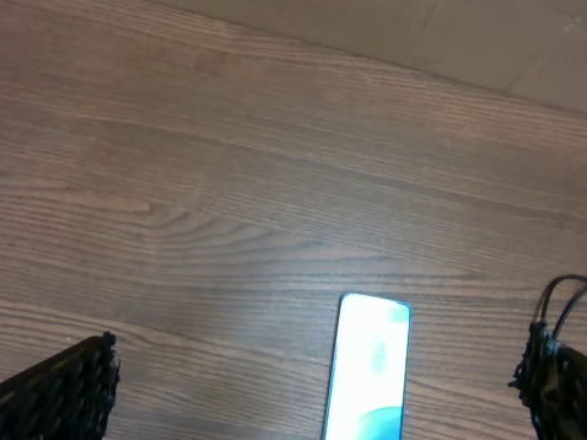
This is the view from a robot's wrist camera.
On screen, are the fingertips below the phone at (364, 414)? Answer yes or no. No
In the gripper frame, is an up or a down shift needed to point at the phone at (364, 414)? Down
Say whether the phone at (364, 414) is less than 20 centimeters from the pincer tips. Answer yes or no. No
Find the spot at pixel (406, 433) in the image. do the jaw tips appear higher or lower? Higher
